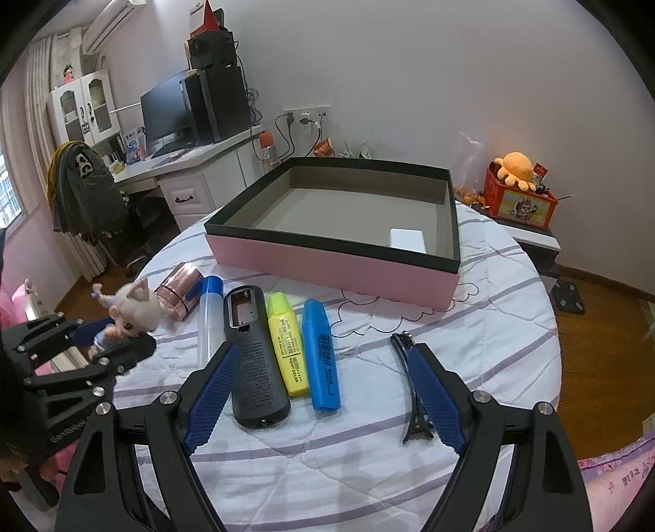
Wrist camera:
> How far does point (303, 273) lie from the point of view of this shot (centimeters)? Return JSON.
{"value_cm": 26.0}
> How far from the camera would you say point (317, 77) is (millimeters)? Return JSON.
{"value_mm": 894}
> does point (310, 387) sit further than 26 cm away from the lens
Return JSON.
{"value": false}
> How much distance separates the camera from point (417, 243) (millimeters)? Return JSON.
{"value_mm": 254}
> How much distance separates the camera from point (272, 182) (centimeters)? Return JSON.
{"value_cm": 38.4}
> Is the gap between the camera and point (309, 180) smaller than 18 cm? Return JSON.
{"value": false}
